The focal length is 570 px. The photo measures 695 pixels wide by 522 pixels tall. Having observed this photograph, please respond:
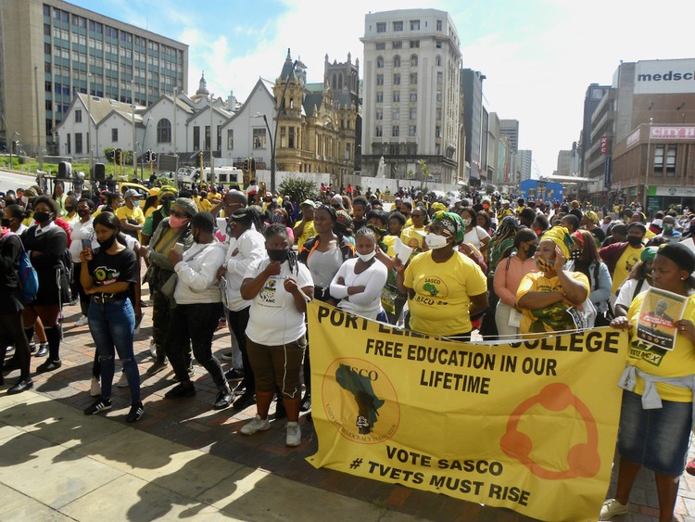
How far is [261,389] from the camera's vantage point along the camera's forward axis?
5016 millimetres

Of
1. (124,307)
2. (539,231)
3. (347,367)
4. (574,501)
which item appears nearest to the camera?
(574,501)

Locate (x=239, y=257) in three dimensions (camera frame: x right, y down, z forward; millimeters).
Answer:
(-1051, -36, 5547)

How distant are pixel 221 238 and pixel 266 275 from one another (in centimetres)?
220

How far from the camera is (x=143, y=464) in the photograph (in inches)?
180

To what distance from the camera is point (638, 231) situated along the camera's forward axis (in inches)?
274

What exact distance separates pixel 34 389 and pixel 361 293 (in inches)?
148

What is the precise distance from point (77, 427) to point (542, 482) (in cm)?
402

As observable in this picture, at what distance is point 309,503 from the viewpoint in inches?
158

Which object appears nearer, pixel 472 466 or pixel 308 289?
pixel 472 466

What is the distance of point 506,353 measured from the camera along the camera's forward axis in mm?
3979

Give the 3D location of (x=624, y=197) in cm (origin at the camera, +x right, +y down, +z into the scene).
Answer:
(3104, -707, 6394)

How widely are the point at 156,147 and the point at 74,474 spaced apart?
80.8 meters

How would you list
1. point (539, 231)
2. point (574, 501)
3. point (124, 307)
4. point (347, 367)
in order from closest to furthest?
1. point (574, 501)
2. point (347, 367)
3. point (124, 307)
4. point (539, 231)

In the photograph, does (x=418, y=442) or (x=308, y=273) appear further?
(x=308, y=273)

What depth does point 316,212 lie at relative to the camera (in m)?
5.86

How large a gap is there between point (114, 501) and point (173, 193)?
5.71 m

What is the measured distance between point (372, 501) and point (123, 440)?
231cm

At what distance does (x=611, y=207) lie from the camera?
2596 inches

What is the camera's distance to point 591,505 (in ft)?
12.1

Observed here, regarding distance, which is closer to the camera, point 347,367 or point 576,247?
point 347,367

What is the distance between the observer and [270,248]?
470 centimetres

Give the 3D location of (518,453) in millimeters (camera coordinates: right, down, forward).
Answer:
(1174, 1323, 3912)
